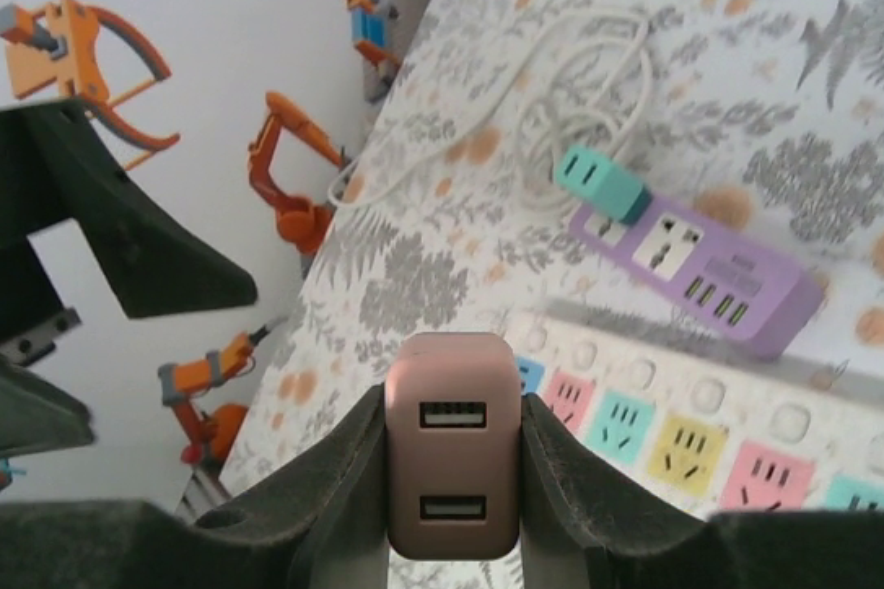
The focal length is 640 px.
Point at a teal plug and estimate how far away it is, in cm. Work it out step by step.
Pixel: (586, 173)
Endpoints: (562, 157), (644, 210)
Apparent span = sqrt((644 - 562)^2 + (210 - 157)^2) = 98 px
Actual span ≈ 5.9 cm
Distance = focal length * actual span / apparent span = 640 * 5.9 / 98 = 38.5 cm
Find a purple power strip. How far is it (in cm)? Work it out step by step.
Pixel: (743, 287)
Endpoints: (671, 300), (720, 225)
Apparent span = sqrt((720 - 671)^2 + (300 - 225)^2) = 90 px
Actual span ≈ 4.8 cm
Distance = focal length * actual span / apparent span = 640 * 4.8 / 90 = 34.1 cm
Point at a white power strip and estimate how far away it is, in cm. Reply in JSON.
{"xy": [713, 436], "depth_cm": 31.1}
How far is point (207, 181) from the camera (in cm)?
74.0
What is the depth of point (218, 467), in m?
0.79
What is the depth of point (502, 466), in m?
0.10
